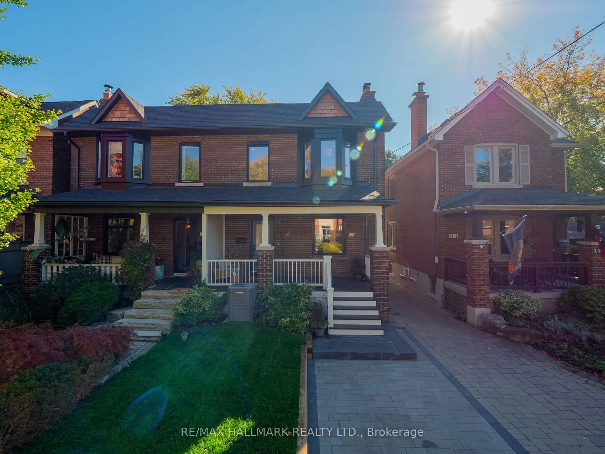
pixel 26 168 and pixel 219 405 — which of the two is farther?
pixel 26 168

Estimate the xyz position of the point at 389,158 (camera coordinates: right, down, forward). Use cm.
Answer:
(1463, -1141, 4316)

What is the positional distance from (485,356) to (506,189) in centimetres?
718

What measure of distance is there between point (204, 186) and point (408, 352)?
916 centimetres

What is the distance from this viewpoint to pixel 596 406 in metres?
4.56

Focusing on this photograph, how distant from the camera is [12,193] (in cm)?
578

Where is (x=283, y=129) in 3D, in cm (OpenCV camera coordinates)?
(-77, -392, 1036)

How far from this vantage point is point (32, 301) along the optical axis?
717 centimetres

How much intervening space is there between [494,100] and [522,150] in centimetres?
233

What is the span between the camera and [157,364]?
5422mm

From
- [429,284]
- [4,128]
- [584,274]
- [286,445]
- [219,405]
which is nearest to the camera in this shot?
[286,445]

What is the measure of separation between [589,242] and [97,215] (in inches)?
724

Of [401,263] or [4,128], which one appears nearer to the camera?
[4,128]

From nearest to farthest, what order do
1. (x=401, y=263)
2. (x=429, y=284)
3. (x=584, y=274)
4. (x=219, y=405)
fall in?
(x=219, y=405), (x=584, y=274), (x=429, y=284), (x=401, y=263)

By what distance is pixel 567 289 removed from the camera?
27.1 feet

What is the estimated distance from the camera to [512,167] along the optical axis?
1064 cm

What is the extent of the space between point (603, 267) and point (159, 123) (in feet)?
54.9

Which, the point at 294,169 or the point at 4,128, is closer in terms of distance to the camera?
the point at 4,128

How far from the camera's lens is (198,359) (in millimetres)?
5559

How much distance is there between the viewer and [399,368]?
5.78m

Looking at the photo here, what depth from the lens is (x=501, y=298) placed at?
8016mm

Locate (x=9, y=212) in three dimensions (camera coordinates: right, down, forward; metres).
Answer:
(-6.32, -0.30, 5.55)

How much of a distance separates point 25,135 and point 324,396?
8522 millimetres
